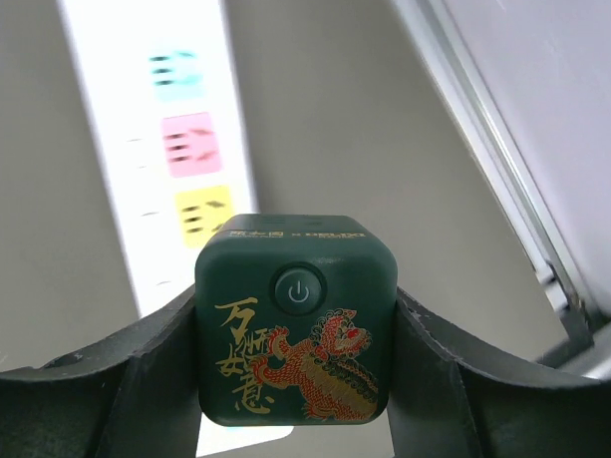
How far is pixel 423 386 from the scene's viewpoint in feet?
0.271

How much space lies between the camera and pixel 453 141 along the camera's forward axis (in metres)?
0.271

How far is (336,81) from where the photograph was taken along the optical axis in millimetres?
253

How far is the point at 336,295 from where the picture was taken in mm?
103

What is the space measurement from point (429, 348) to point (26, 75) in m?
0.268

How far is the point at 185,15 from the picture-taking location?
21.1cm

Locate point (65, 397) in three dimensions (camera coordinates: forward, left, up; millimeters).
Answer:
(47, 30, -21)

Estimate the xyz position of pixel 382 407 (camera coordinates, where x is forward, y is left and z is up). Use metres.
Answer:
(0.109, -0.022, -0.050)

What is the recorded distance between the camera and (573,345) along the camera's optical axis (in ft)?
1.059

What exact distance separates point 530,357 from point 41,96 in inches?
15.49

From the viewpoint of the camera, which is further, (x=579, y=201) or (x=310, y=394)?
(x=579, y=201)

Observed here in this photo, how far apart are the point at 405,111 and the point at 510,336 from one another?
193 mm

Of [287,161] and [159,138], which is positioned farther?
[287,161]

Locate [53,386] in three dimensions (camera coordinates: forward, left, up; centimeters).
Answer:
(4.6, 3.0, -1.9)

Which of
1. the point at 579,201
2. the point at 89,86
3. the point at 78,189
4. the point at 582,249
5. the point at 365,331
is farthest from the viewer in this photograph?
the point at 582,249

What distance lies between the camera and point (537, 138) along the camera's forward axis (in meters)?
0.269

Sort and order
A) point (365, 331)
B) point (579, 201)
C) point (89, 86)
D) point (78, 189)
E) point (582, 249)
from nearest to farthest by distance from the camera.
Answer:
1. point (365, 331)
2. point (89, 86)
3. point (78, 189)
4. point (579, 201)
5. point (582, 249)

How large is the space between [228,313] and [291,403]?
31 mm

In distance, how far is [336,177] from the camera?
264 millimetres

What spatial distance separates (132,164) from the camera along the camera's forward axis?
0.719 feet

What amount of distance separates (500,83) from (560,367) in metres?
0.238

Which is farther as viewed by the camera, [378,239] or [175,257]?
[175,257]

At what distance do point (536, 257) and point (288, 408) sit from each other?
262mm
